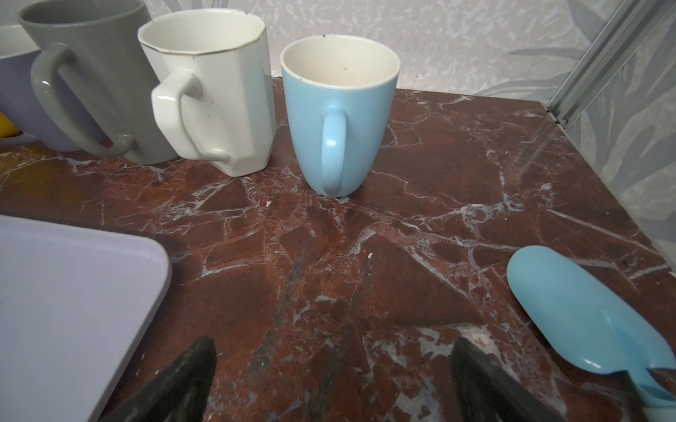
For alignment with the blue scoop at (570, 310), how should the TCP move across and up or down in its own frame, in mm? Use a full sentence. Aligning the claw with the blue scoop at (570, 310) in the end effector's frame takes 164 mm right and 39 mm down.
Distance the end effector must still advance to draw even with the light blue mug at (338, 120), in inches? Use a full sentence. Depth-wise, along the approach, the light blue mug at (338, 120) lies in front of the fingers by 3.3 in.
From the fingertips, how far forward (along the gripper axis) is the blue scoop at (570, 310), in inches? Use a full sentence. Only counting the approach direction, the blue scoop at (570, 310) is forward of the fingertip plane by 2.0 in.
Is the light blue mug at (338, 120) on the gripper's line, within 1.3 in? No
